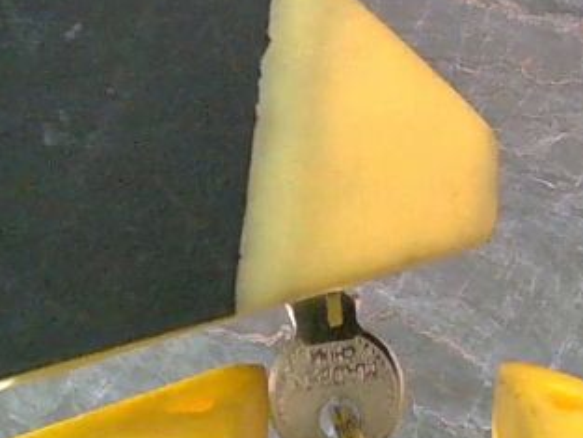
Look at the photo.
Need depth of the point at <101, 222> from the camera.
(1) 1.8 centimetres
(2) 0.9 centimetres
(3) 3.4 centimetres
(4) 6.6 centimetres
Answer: 4
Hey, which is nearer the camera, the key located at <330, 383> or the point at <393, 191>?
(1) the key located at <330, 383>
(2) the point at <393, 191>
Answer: 2
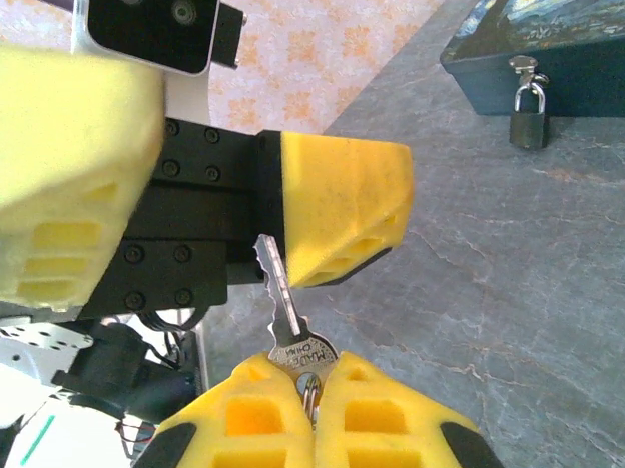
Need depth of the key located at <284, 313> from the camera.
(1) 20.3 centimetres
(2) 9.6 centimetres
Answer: 2
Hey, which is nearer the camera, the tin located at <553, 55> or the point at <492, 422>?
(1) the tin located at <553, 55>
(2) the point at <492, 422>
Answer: 2
